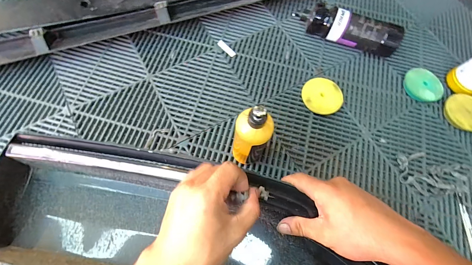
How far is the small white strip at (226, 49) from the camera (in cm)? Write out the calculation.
Edges: (218, 41), (234, 56)
True size ~ 6.0 cm
Apparent size = sqrt((234 - 218)**2 + (56 - 41)**2) = 22 px
Focal length ~ 230 px
Distance = focal length * true size / apparent size = 230 * 6.0 / 22 = 62.7 cm
